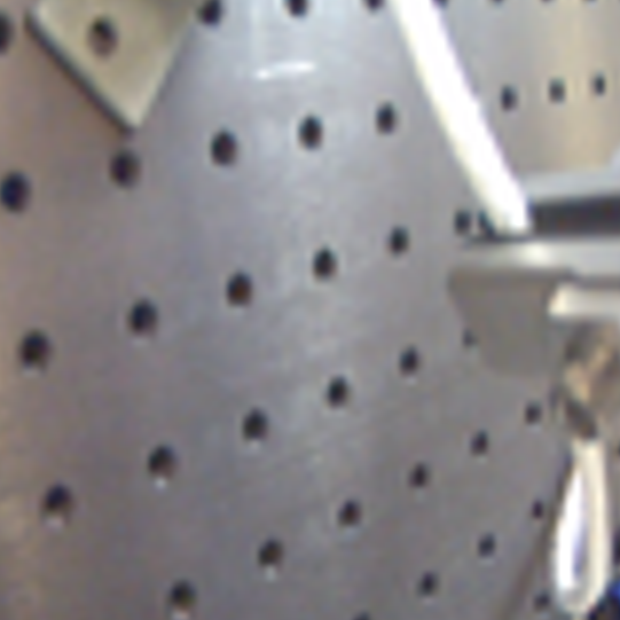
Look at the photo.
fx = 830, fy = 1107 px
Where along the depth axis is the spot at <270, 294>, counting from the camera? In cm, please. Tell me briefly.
Roughly 19.5 centimetres from the viewpoint.
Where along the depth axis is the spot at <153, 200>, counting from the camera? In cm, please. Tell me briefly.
Roughly 17.6 centimetres from the viewpoint.
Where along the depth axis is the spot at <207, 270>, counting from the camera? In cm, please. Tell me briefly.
Roughly 18.5 centimetres from the viewpoint.
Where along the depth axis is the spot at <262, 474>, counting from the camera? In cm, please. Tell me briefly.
Roughly 19.6 centimetres from the viewpoint.
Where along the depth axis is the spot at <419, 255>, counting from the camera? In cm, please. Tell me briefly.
Roughly 22.3 centimetres from the viewpoint.
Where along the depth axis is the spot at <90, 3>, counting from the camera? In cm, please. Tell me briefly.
Roughly 16.2 centimetres from the viewpoint.
